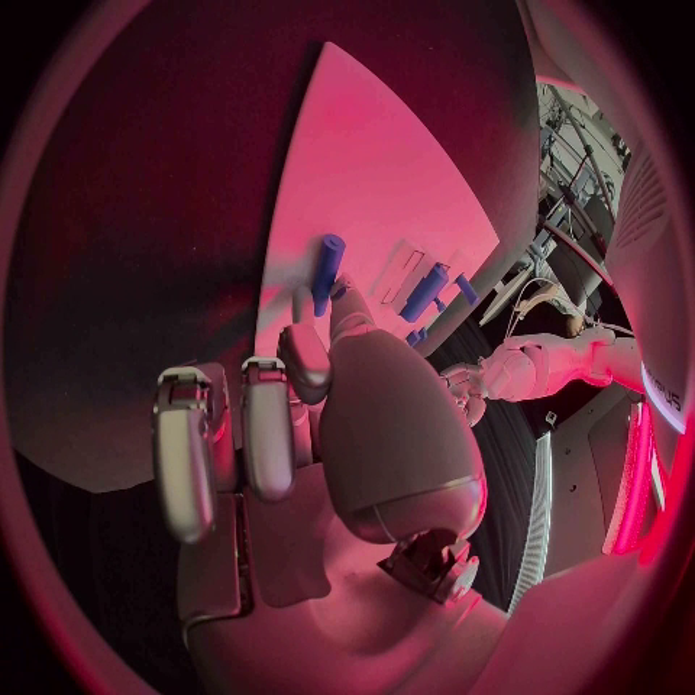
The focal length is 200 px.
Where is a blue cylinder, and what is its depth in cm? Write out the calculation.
Position in the image: (427, 288)
Endpoints: (405, 317), (444, 269)
Span in the image = sqrt((444 - 405)^2 + (317 - 269)^2) = 62 px
Actual span ≈ 6.0 cm
Depth = focal length * actual span / span in the image = 200 * 6.0 / 62 = 19.4 cm
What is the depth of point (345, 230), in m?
0.118
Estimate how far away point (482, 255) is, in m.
0.282
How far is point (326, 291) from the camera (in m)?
0.125
